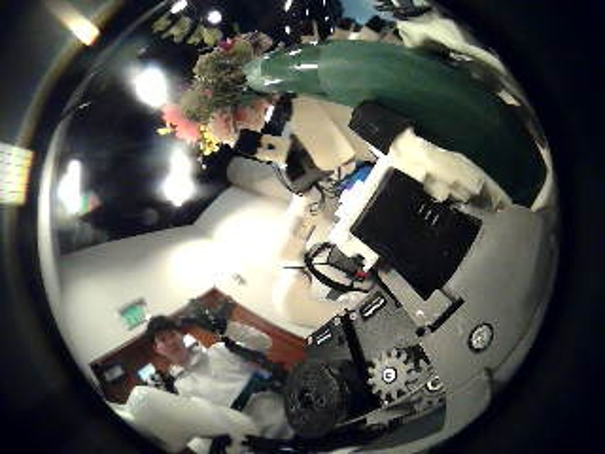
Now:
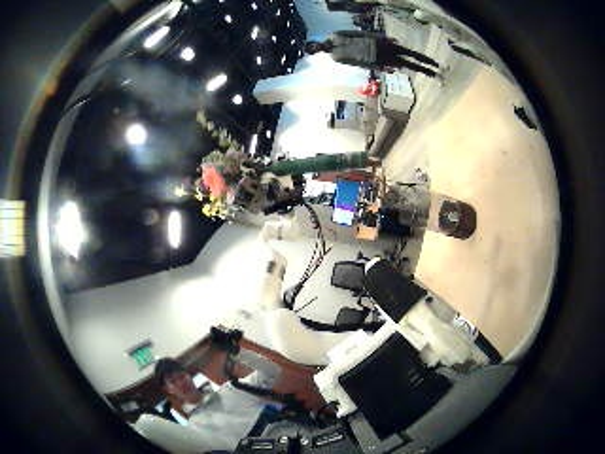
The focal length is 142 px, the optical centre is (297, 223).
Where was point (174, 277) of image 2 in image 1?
[173, 236]
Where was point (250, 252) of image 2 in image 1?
[251, 220]
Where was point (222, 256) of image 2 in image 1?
[223, 220]
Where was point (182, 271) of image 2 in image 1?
[181, 231]
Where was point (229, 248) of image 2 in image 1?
[231, 214]
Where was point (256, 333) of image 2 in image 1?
[248, 299]
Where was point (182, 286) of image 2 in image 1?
[181, 246]
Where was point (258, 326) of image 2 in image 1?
[251, 292]
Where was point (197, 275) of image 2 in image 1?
[197, 236]
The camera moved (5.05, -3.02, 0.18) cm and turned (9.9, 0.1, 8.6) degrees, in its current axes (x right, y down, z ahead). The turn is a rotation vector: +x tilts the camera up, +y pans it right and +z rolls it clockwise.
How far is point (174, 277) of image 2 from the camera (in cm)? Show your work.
Same point in image 1: (173, 236)
Lens distortion: too large to triangulate
Depth by eye: about 186.9 cm
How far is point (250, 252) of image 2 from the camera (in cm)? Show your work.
Same point in image 1: (251, 220)
Lens distortion: small
Without the rotation = (251, 220) rotated by (-9.9, -0.1, -8.6) degrees = (252, 252)
Disparity in x = 252 - 250 = 2 px, too small to triangulate
Depth by eye: about 255.9 cm
